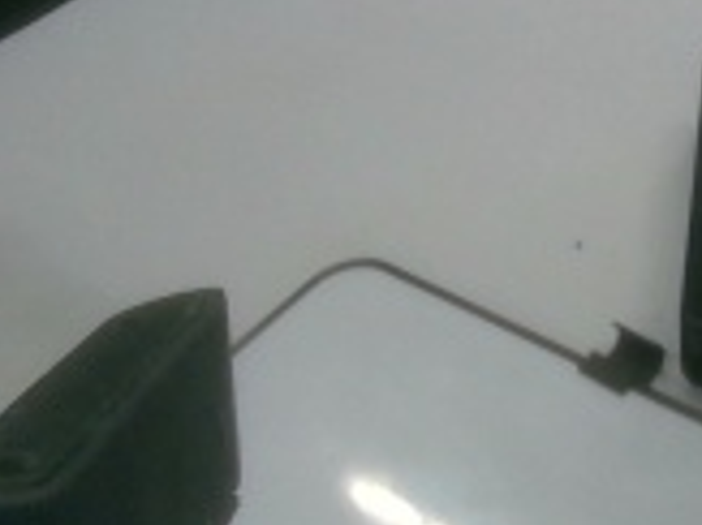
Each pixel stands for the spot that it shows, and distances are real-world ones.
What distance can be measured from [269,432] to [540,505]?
8.5 cm

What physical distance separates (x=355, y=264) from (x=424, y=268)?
0.92 inches

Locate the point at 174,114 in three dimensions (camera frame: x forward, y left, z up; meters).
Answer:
(0.436, 0.076, 0.066)

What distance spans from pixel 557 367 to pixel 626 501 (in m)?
0.048

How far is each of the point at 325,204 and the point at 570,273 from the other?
4.10 inches

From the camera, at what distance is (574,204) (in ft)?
1.039

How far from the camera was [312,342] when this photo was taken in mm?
299

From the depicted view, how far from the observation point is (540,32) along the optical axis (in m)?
0.403

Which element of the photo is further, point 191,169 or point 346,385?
point 191,169

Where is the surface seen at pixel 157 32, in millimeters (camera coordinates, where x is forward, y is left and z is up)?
(498, 96, 117)

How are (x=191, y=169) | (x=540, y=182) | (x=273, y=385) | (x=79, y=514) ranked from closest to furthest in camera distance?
(x=79, y=514), (x=273, y=385), (x=540, y=182), (x=191, y=169)

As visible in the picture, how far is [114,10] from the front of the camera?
1.734 feet

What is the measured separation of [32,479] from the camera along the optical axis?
6.7 cm

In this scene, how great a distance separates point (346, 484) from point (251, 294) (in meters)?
0.095

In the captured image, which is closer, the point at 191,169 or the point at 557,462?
the point at 557,462

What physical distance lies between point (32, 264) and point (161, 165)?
0.214 feet

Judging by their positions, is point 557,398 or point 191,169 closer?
point 557,398

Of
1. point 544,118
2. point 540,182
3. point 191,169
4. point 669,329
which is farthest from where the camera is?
point 191,169

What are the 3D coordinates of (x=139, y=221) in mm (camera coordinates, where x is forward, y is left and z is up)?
(383, 80, 16)

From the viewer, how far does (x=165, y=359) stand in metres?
0.081

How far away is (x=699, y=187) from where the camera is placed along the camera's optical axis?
0.870 ft

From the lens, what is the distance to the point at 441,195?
0.341 m

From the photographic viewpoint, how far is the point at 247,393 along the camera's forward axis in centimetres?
29.2
